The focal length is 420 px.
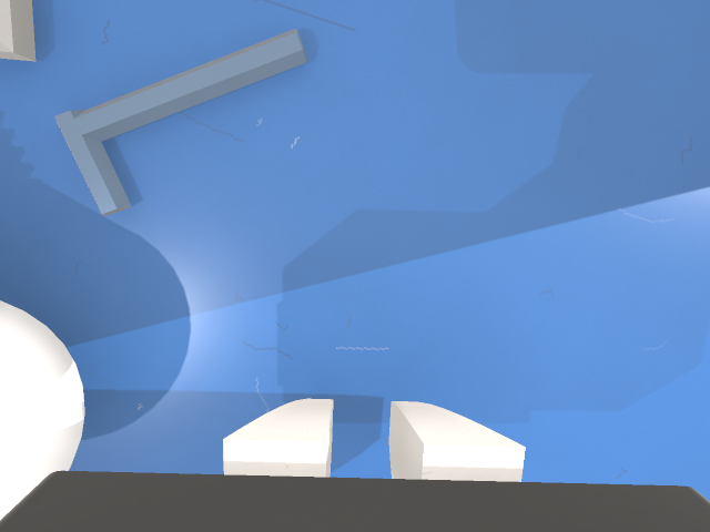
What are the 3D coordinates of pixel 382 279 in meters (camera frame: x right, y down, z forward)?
(0.007, 0.004, 0.108)

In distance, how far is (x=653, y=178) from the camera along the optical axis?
105mm

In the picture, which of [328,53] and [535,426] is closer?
[328,53]

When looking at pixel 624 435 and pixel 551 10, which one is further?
pixel 624 435

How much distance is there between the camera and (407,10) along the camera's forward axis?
0.315 feet

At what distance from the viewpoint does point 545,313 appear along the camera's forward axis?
4.37 inches

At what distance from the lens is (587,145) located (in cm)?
10.3

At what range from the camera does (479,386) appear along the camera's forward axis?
11.5 centimetres

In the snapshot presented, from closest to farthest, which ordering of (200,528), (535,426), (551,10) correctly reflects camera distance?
(200,528) < (551,10) < (535,426)

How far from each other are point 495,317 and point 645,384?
0.155ft

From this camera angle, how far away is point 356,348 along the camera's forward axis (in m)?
0.111

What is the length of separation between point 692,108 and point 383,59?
7.6 centimetres

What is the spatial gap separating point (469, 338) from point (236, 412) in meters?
0.066

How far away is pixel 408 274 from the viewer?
0.108 meters

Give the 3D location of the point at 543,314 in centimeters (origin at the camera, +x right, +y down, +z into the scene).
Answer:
(5.0, 1.3, 11.1)

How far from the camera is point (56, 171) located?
0.328 feet

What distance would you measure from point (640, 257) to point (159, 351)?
0.417 ft

